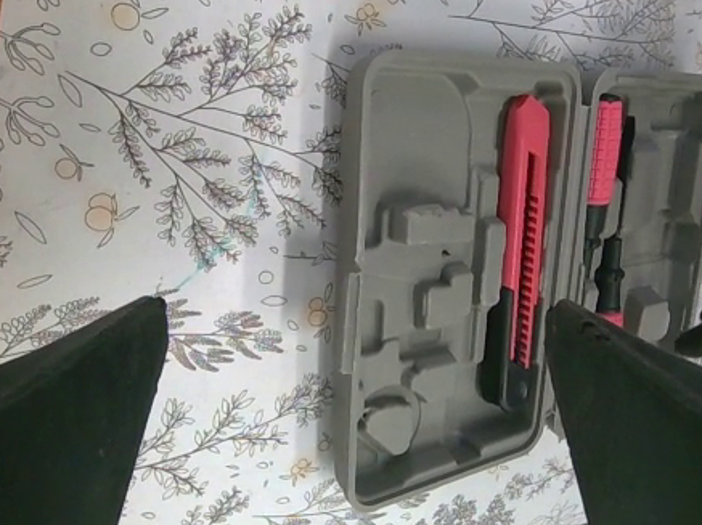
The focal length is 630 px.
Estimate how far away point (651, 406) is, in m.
0.094
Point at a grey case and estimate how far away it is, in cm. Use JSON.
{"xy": [420, 254], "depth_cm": 28.2}
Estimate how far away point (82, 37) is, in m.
0.203
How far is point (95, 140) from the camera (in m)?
0.212
